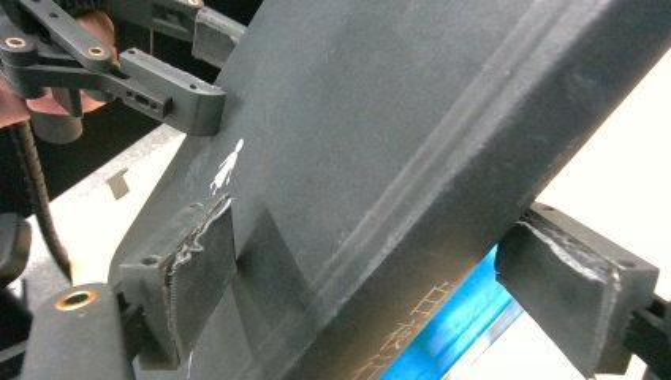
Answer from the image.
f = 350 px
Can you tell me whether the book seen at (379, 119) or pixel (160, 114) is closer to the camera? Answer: book seen at (379, 119)
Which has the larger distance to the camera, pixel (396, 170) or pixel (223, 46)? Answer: pixel (223, 46)
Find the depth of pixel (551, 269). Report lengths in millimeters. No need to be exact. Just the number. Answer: 67
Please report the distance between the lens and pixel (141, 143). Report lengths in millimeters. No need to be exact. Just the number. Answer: 1507
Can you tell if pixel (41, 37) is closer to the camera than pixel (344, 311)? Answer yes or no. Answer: no
